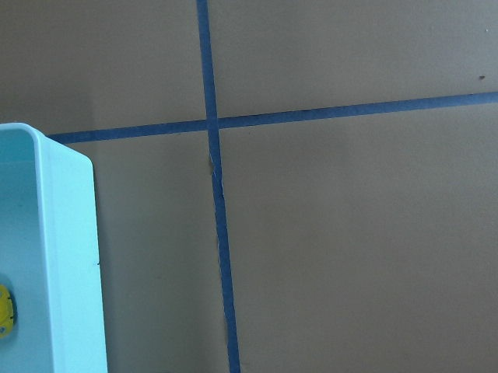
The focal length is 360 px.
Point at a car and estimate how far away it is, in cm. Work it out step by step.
Position in the image: (4, 310)
Opposite edges: (8, 289), (8, 334)
Apparent size = 334 - 289 = 45 px
True size ~ 3.9 cm
Depth = focal length * true size / apparent size = 360 * 3.9 / 45 = 31.2 cm
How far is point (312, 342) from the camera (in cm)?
33.3
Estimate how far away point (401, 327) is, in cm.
33.4
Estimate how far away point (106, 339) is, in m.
0.33
